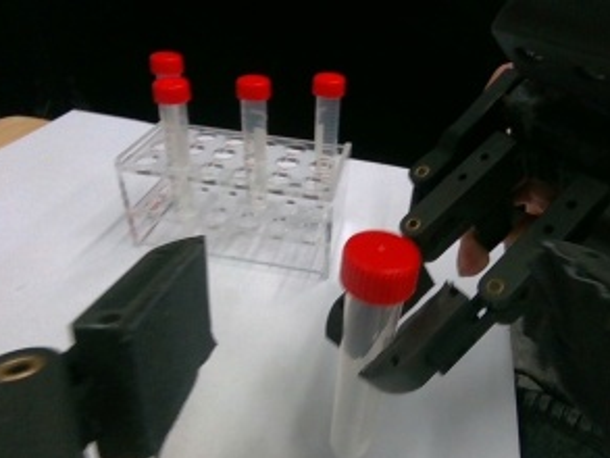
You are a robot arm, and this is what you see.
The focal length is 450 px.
A grasp on the red cap @ (379,255) requires a jaw opening of about 2.0 centimetres.
Measured from the camera, the red cap @ (379,255) is 12.2 centimetres away.
